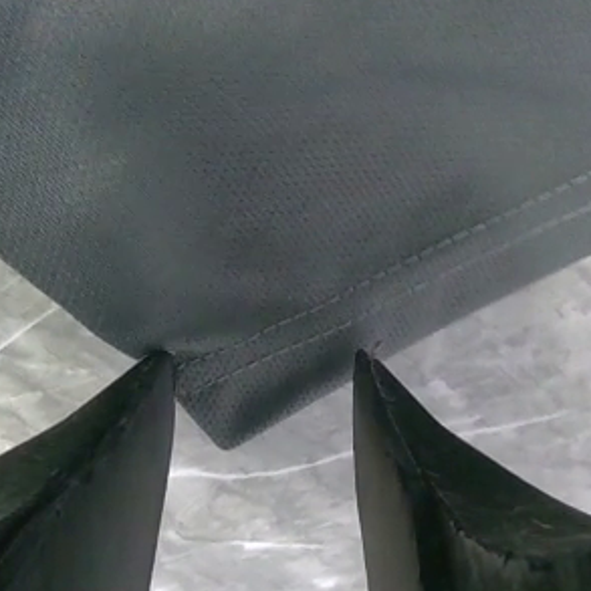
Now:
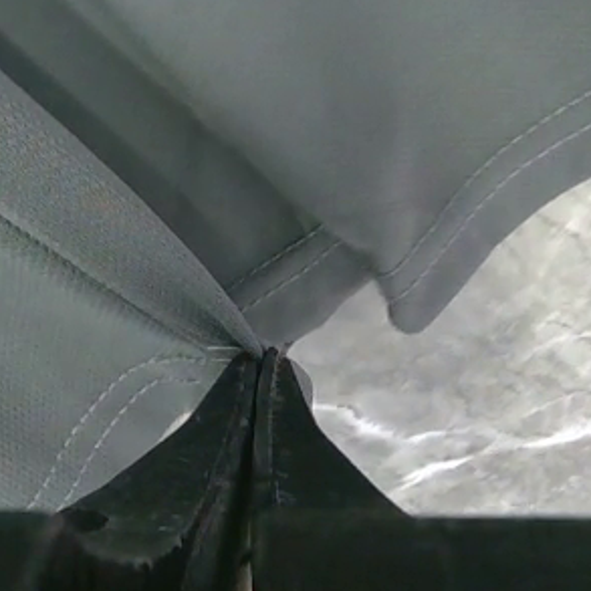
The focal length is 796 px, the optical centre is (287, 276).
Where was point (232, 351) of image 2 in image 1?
moved
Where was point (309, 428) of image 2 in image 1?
on the gripper
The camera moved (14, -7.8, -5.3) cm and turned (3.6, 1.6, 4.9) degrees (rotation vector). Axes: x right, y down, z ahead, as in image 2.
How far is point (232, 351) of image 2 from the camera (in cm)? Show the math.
In image 1: it moved, so can't triangulate
Depth by eye ≈ 15.8 cm
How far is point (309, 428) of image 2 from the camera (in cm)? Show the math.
In image 1: it moves with the camera, so can't triangulate
Depth by eye ≈ 10.6 cm
